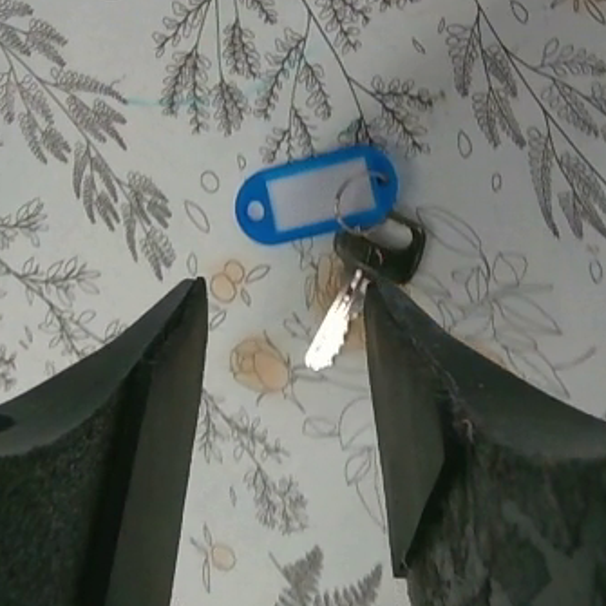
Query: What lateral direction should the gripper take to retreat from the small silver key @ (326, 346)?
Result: left
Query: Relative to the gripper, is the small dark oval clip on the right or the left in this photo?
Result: right
